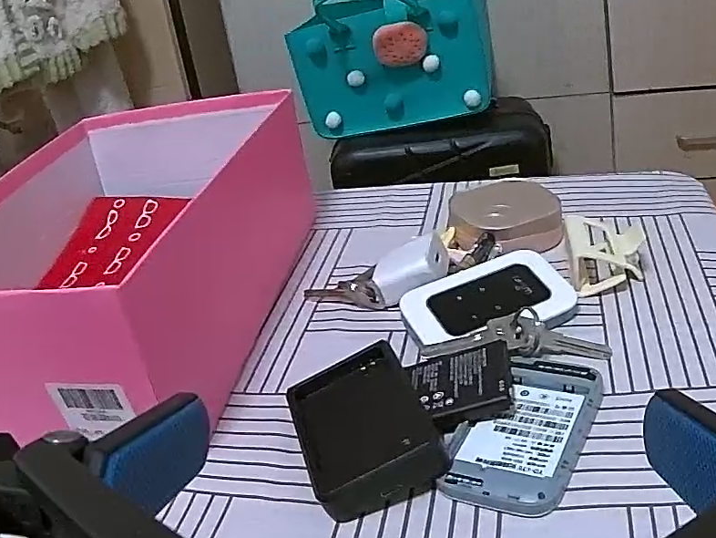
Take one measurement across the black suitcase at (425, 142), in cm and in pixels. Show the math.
Real size ~ 35.7 cm
Endpoints: (332, 149), (551, 134)
Size in the image = sqrt((551 - 332)**2 + (149 - 134)**2) = 220 px
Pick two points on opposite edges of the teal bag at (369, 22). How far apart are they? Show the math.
Real size ~ 31.6 cm
Endpoints: (285, 38), (484, 2)
Size in the image = sqrt((484 - 285)**2 + (38 - 2)**2) = 202 px
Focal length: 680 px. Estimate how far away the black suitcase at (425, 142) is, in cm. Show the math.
Distance from the camera = focal length * real size / size in the image = 680 * 35.7 / 220 = 110.3 cm
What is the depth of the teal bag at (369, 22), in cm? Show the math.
Distance from the camera = focal length * real size / size in the image = 680 * 31.6 / 202 = 106.4 cm
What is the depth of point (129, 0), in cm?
127.4
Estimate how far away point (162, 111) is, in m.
0.50
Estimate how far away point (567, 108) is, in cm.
122.8
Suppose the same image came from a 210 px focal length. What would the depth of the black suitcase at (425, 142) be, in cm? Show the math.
Distance from the camera = focal length * real size / size in the image = 210 * 35.7 / 220 = 34.1 cm
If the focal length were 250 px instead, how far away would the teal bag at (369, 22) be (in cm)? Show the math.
Distance from the camera = focal length * real size / size in the image = 250 * 31.6 / 202 = 39.1 cm
